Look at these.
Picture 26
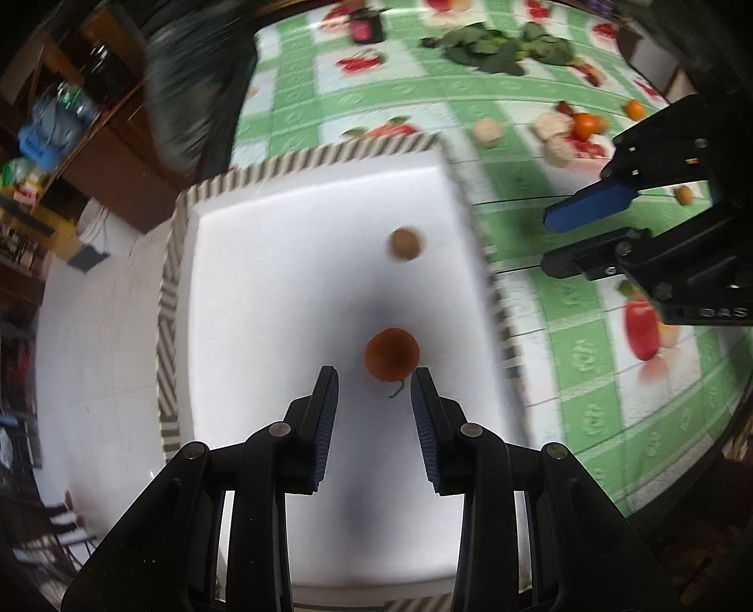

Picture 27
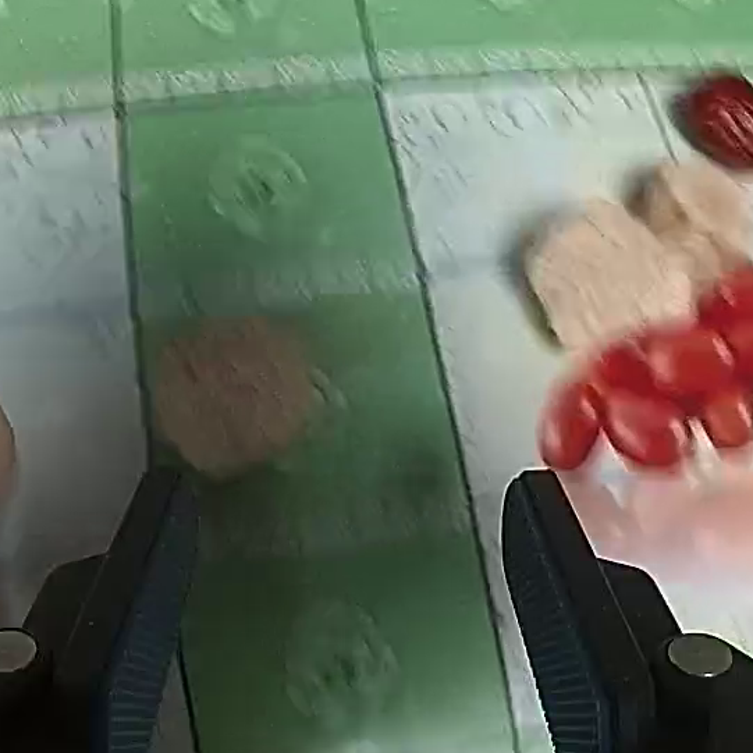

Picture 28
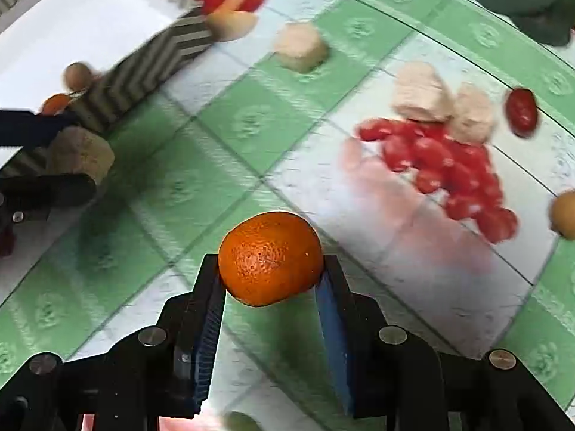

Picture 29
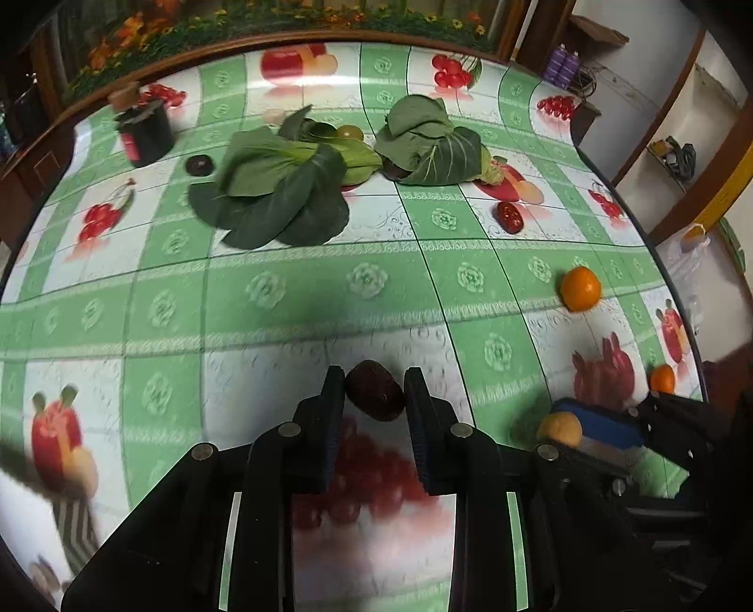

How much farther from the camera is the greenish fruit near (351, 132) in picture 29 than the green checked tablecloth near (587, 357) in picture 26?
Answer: 1.7 inches.
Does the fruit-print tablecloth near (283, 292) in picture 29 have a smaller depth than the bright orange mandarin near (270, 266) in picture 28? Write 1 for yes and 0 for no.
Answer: 0
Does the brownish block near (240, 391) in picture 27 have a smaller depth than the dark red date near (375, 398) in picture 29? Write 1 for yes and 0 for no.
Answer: 0
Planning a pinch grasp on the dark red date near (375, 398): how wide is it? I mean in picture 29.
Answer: 0.8 inches.
